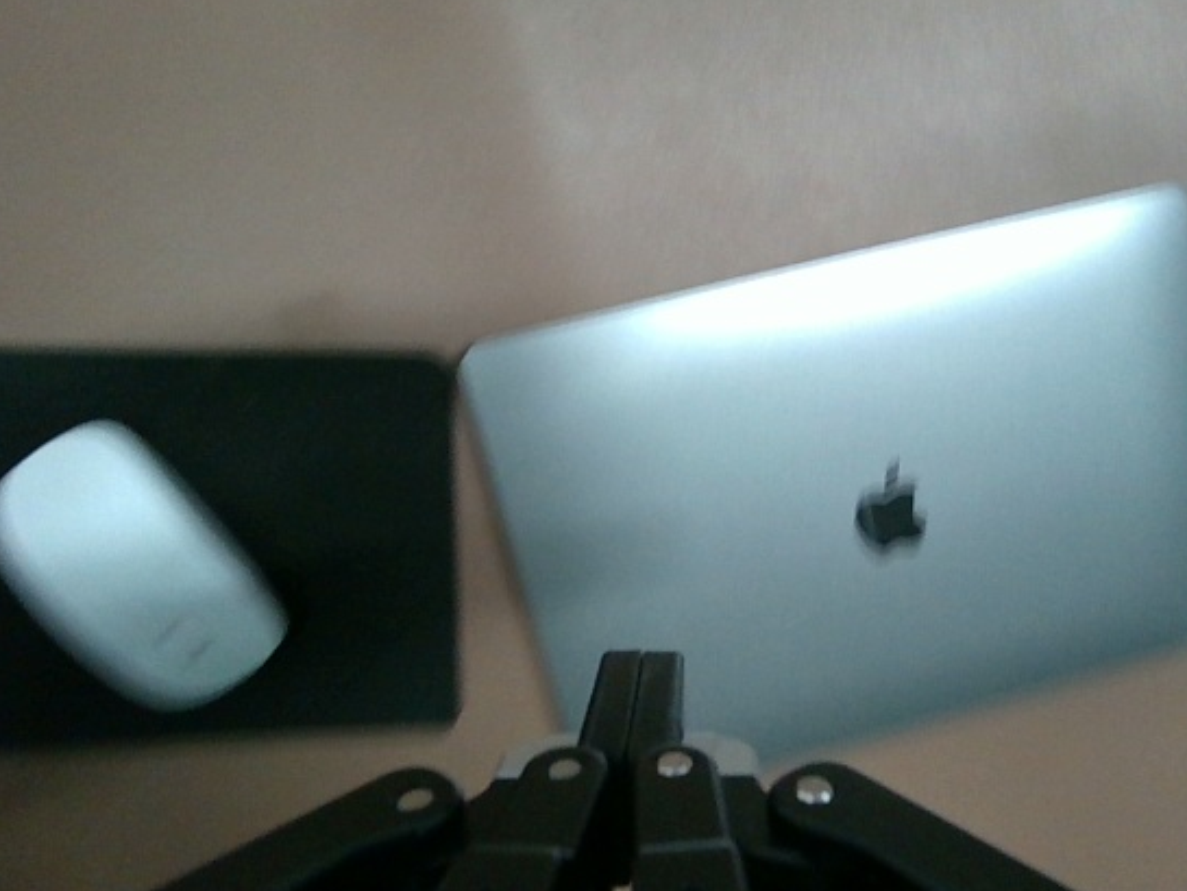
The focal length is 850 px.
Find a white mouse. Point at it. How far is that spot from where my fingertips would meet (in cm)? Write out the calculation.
Where the fingertips would meet: at (644, 701), depth ~ 16.4 cm
White mouse: at (136, 591), depth ~ 30.4 cm
Ahead = object depth - fingertip depth = 30.4 - 16.4 = 14.0 cm
Right of the fingertips ~ -19.4 cm
Down from the fingertips ~ 1.4 cm
Distance = sqrt(ahead**2 + right**2 + down**2) = sqrt(14.0**2 + (-19.4)**2 + 1.4**2) = 24.0 cm
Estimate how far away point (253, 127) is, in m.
0.30
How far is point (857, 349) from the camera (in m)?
0.34
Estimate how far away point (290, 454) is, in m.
0.32
